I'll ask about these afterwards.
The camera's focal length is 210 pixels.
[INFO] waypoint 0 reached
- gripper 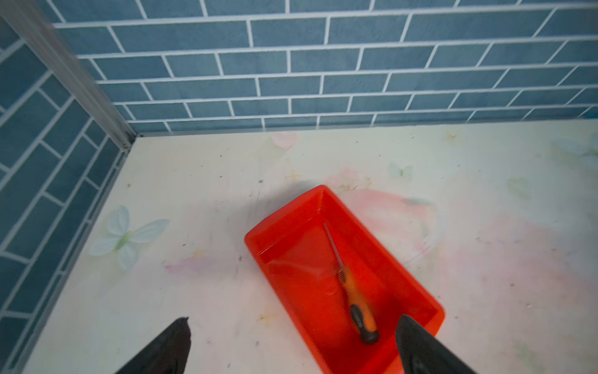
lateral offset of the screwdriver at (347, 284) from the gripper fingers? 74 millimeters to the right, roughly.
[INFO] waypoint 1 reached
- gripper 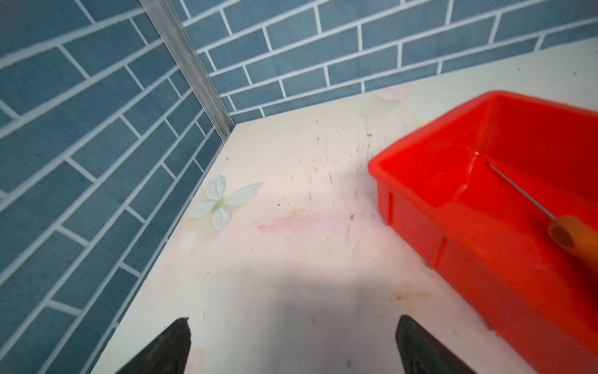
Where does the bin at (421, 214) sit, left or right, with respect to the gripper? Pretty sure it's right.
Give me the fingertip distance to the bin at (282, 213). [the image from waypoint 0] Around 186 millimeters, I'd say.
